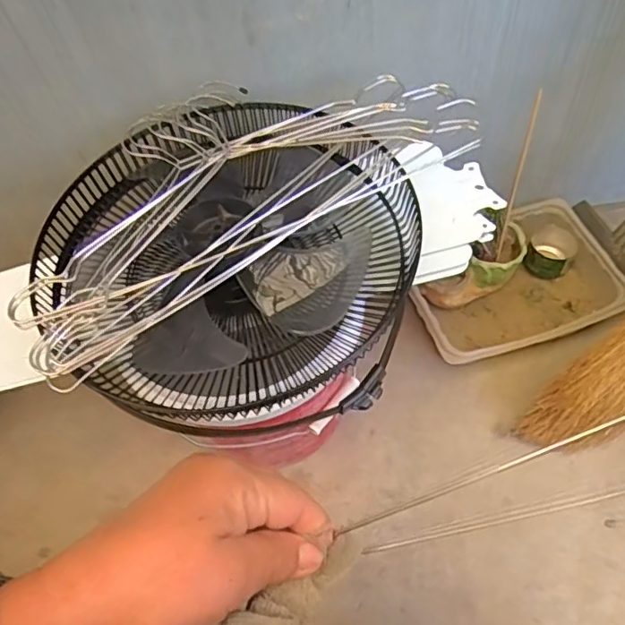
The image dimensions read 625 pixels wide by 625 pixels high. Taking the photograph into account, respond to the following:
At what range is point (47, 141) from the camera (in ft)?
2.07

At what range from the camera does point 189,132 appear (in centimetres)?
63.3

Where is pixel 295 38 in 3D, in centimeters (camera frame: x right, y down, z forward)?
(-1.8, -28.7, 59.2)

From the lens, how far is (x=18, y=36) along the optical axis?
0.55 m

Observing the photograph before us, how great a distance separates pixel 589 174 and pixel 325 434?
22.47 inches

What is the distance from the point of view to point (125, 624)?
22.4 cm

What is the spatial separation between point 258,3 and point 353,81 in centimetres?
13.8

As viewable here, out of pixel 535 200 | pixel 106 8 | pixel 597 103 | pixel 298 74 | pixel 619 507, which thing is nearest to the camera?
pixel 106 8

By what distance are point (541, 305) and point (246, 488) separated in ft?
2.29

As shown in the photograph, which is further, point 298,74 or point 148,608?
point 298,74

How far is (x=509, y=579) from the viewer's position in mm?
655

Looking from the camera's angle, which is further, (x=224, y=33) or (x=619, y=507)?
(x=619, y=507)

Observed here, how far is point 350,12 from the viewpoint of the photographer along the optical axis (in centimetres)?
58.2

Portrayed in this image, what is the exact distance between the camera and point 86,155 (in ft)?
2.11

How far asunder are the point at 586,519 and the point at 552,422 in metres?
0.12

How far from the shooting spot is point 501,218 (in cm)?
74.6

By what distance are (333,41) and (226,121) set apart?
0.465 ft

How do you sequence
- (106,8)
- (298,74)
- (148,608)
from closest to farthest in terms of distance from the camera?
(148,608) < (106,8) < (298,74)

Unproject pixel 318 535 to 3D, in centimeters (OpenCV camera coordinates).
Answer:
(0.3, 11.1, 28.4)

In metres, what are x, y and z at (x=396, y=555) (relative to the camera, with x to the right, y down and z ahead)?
(0.100, 0.290, 0.677)

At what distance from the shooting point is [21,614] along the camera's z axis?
221mm

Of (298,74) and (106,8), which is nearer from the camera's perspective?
(106,8)

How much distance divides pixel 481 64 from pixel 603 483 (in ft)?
1.76
